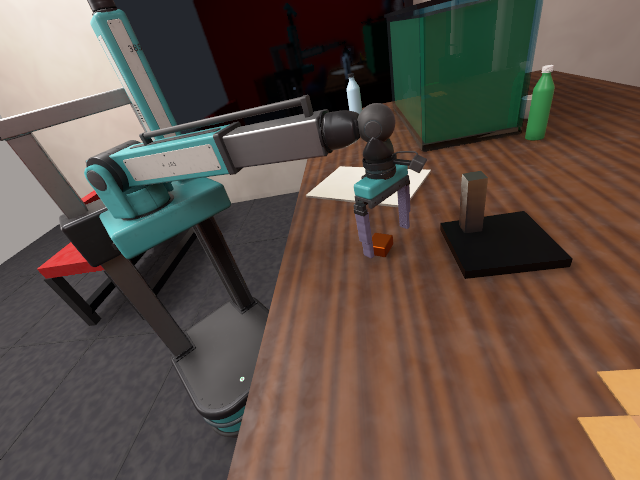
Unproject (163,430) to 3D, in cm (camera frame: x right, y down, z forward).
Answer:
(-72.8, 88.6, 138.8)

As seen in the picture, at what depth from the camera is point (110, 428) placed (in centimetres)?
145.2

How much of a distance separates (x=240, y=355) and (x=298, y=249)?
722 millimetres

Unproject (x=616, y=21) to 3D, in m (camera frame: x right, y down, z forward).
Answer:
(2.266, -1.670, 2.280)

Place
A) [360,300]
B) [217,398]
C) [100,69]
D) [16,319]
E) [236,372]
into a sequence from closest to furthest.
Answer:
[360,300] < [217,398] < [236,372] < [16,319] < [100,69]

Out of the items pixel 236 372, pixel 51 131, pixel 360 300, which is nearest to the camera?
pixel 360 300

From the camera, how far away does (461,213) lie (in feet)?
2.360

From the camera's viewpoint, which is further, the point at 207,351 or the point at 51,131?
the point at 51,131

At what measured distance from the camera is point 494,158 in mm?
1052

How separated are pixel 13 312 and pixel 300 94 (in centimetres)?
304.7

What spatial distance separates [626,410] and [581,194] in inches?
23.41

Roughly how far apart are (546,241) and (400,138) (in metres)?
0.932

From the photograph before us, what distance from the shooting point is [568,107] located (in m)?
1.295

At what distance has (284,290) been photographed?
0.722 meters

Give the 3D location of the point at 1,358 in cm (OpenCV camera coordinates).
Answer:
(-218.2, 81.2, 204.4)

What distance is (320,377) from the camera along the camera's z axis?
0.519 m

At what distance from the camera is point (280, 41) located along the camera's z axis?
2.429 metres

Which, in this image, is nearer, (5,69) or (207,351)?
(207,351)

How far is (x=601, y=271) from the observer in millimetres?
575

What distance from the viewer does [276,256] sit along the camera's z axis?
234.0cm

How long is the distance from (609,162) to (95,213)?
1.583 m

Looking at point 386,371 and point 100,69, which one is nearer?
point 386,371

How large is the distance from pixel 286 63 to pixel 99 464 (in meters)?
2.842
